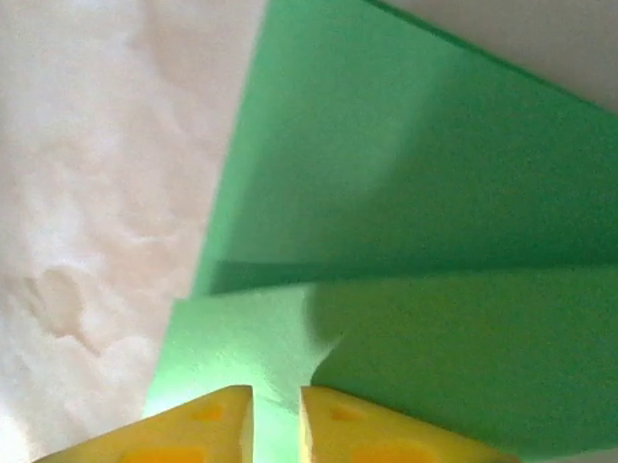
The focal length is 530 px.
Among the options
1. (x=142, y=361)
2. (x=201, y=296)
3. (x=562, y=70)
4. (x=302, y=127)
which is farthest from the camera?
(x=142, y=361)

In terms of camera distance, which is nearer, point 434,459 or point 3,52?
point 434,459

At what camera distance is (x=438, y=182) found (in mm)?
73

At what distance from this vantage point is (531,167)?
65 millimetres

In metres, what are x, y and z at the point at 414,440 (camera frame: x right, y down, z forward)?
(0.014, 0.028, 0.072)

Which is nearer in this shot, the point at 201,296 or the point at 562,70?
the point at 562,70

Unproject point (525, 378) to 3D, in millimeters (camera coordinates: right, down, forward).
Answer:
(29, 20, 73)

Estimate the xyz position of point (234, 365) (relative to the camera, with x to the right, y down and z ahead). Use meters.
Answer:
(-0.016, 0.028, 0.112)

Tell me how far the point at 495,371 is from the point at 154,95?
3.22 inches

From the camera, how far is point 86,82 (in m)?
0.12

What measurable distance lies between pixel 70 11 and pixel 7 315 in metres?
0.14

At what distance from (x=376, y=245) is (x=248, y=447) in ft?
0.13

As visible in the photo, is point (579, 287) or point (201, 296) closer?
point (579, 287)

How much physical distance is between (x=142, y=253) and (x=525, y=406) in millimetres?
90

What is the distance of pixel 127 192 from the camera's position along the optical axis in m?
0.12

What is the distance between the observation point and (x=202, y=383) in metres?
0.12

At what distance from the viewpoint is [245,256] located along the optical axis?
0.10 meters

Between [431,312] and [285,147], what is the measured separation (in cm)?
3.5

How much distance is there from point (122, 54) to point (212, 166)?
3.4 cm

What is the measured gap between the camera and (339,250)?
86 millimetres

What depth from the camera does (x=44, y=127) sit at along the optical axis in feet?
0.46

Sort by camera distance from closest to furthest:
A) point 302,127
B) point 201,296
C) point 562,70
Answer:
1. point 562,70
2. point 302,127
3. point 201,296

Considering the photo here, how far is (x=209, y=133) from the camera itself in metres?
0.10
